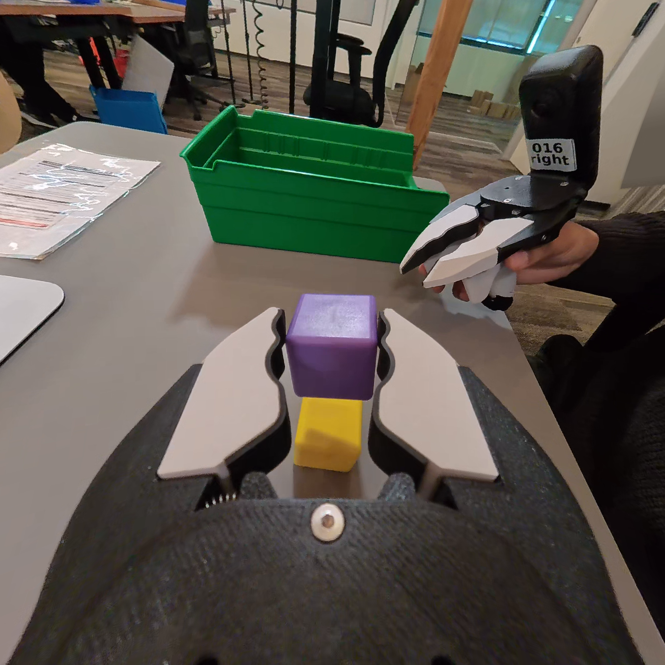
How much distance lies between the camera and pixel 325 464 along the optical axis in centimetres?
18.9

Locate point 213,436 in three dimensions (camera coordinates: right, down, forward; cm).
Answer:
(-3.0, 2.6, 6.9)

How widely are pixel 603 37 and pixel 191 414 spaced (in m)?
3.946

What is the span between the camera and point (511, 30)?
156.20 inches

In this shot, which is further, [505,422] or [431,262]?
[431,262]

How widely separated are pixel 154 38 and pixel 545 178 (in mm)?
3622

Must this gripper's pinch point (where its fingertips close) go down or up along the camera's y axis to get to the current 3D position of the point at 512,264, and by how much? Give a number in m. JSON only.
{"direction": "up", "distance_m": 0.046}

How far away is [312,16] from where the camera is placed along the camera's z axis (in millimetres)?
4725

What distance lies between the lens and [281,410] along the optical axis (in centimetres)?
7.6

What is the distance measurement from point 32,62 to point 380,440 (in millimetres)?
2892

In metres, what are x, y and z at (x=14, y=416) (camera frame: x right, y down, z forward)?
(-0.225, 0.059, 0.197)

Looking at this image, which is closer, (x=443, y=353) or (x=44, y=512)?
(x=443, y=353)

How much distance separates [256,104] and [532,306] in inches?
153.59

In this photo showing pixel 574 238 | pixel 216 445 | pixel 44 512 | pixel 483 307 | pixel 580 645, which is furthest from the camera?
pixel 483 307

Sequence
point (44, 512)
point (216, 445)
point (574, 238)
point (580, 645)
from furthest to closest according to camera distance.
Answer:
point (574, 238)
point (44, 512)
point (216, 445)
point (580, 645)

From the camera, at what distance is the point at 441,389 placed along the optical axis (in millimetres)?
83

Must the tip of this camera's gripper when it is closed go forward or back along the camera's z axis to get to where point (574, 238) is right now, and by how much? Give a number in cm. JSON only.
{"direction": "forward", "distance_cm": 11.0}

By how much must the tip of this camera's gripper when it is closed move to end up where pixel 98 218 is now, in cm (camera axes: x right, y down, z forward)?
(-30.2, -13.8, 21.8)

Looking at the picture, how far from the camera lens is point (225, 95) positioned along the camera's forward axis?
3.491 m

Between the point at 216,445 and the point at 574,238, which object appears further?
the point at 574,238

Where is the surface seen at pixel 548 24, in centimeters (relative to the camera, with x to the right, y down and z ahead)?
(289.5, -412.5, 374.0)

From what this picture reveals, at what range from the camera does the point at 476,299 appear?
246 millimetres

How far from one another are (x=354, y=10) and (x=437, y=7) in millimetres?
1579

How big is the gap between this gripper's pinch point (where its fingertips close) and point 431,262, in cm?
15.7

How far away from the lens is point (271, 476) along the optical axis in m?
0.193

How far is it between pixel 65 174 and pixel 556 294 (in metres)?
2.122

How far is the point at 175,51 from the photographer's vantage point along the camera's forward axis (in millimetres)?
2446
